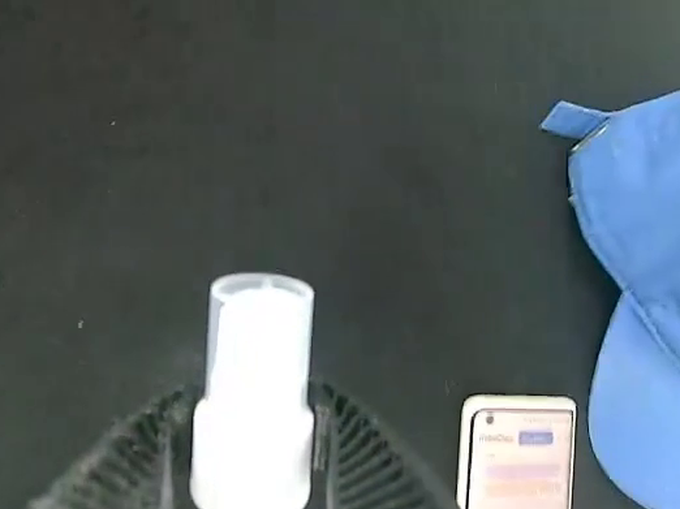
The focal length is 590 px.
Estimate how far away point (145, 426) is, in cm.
11.1
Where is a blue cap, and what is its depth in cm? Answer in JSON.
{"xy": [650, 288], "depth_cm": 33.5}
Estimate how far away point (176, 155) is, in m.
0.25
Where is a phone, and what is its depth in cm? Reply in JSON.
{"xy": [517, 496], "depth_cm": 32.7}
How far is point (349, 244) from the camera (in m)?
0.29
